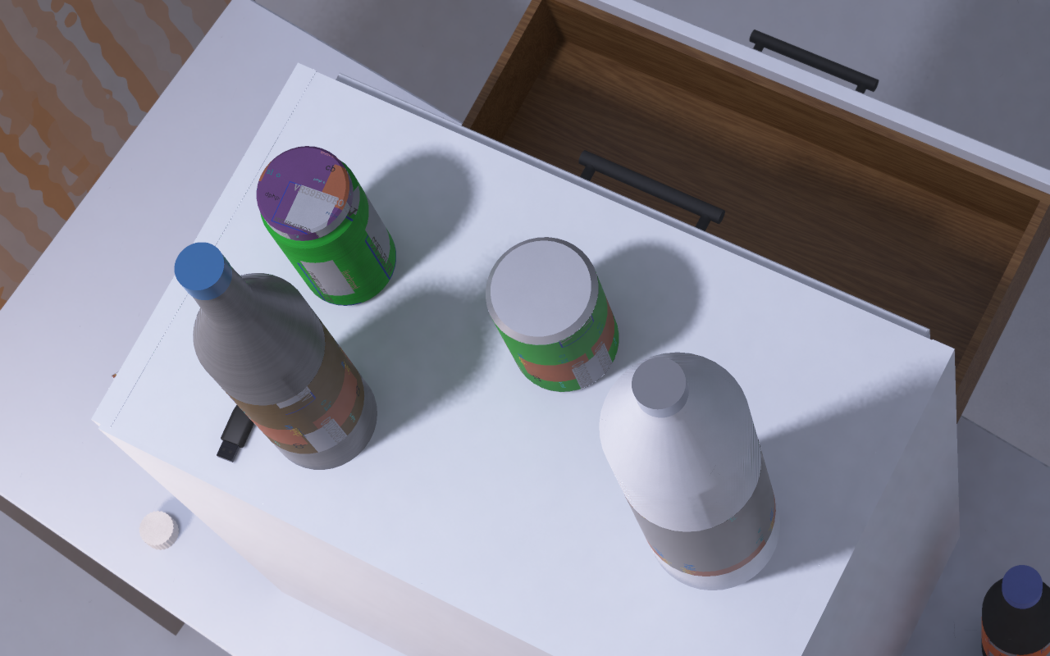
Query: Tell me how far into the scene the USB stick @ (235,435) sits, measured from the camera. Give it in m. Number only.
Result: 1.75
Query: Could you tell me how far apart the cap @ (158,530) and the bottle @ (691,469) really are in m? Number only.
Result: 0.94
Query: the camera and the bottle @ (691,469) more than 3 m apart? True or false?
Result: false
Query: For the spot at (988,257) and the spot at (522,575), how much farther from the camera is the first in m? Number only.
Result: 0.40
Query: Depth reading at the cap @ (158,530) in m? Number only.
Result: 2.27
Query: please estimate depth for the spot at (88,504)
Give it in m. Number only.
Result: 2.31
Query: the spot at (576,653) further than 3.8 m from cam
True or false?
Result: false
